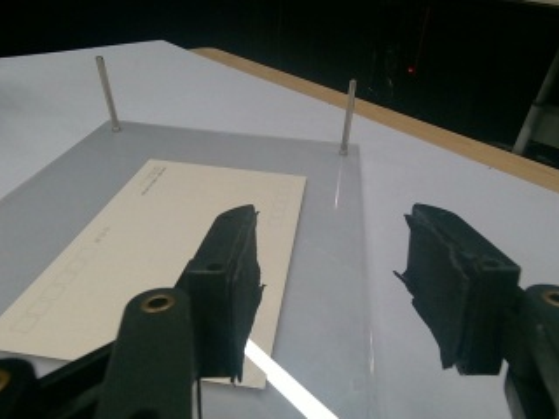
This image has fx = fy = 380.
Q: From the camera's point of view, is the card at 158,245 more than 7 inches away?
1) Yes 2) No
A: 1
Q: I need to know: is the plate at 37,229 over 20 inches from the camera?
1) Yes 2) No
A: 2
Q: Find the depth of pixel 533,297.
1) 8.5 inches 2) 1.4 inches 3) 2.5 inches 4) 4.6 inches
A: 3
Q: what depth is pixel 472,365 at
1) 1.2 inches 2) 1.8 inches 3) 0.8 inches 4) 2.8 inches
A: 4
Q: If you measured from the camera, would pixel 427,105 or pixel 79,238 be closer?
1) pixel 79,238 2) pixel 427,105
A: 1
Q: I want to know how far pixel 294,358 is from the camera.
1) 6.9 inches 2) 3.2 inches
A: 1
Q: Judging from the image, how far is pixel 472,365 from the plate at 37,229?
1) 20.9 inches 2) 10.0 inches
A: 2
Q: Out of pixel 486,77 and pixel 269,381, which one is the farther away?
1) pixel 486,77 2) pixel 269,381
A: 1
